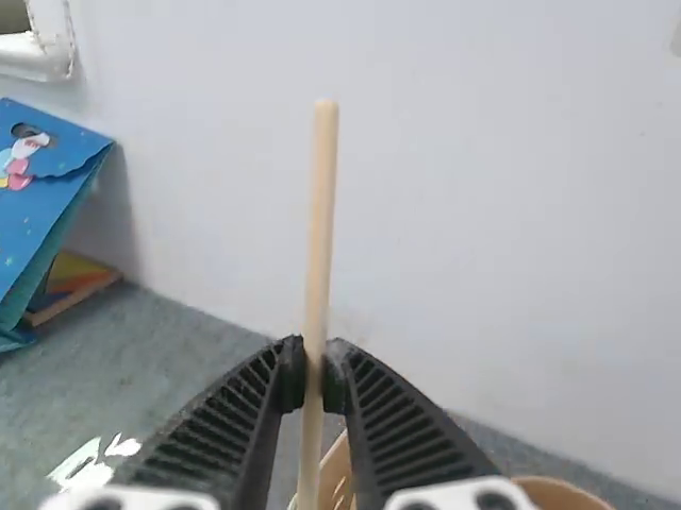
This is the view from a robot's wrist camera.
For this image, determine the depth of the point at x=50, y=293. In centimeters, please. Close to 56.5 centimeters.
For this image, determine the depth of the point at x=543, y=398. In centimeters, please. Close to 42.4 centimeters.
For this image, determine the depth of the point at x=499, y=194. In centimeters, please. Close to 35.7 centimeters.
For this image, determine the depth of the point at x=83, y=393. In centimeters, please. Close to 46.0 centimeters.
